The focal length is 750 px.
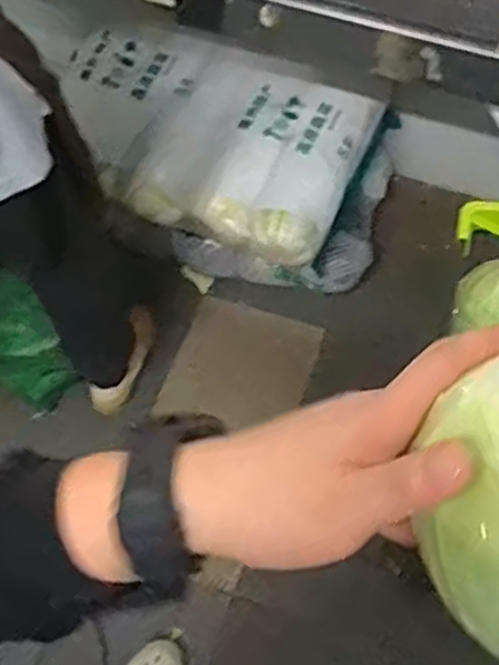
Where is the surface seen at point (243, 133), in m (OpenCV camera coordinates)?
(-0.008, -0.391, 1.463)

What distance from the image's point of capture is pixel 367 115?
1477mm

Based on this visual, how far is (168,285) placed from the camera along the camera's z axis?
169.8 cm

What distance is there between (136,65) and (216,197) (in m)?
0.36

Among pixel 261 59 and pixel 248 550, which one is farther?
pixel 261 59

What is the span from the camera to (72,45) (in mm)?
1586

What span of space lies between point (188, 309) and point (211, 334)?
7.9cm

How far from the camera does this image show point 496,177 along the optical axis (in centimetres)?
172.1

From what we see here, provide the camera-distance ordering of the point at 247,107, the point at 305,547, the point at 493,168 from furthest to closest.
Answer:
the point at 493,168 → the point at 247,107 → the point at 305,547

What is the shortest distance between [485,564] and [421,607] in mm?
1230

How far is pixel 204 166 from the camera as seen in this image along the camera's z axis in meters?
1.48

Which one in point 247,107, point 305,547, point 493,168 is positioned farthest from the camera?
point 493,168

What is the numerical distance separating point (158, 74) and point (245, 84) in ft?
0.64

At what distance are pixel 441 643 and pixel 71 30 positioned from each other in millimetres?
1396

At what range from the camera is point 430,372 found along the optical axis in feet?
1.01

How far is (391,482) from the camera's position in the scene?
269 millimetres

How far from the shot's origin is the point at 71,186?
1484mm

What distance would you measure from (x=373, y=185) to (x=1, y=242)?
780 mm

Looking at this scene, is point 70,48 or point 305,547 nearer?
point 305,547

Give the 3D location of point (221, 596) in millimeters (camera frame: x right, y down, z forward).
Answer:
(-47, 495, 1446)

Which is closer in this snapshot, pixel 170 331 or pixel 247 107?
pixel 247 107

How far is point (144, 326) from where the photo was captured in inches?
67.11

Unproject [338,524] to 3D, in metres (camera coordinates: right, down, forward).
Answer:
(0.033, 0.071, 0.277)
